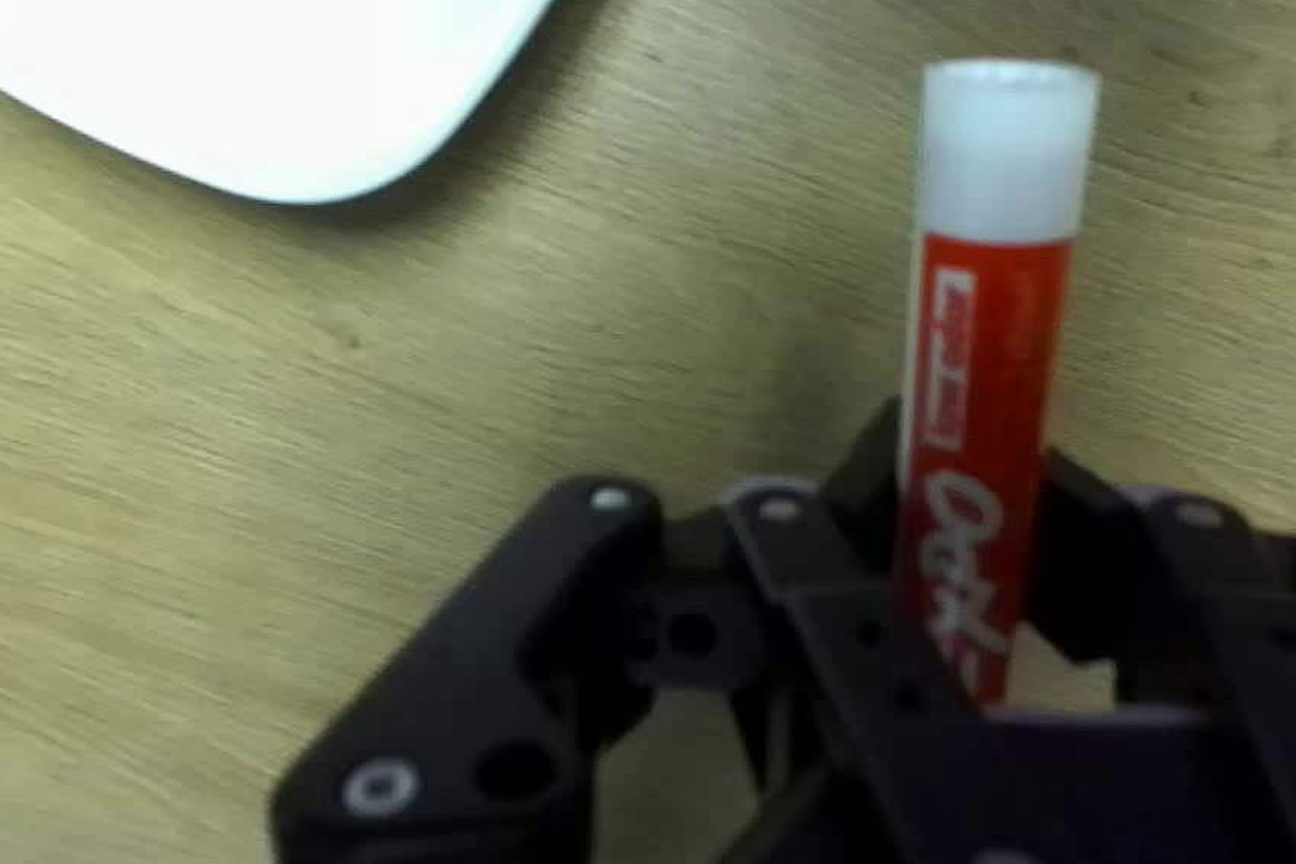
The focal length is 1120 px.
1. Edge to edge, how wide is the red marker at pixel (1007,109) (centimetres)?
Just about 1.6 centimetres.
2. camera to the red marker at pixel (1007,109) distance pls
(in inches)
About 4.7 inches.
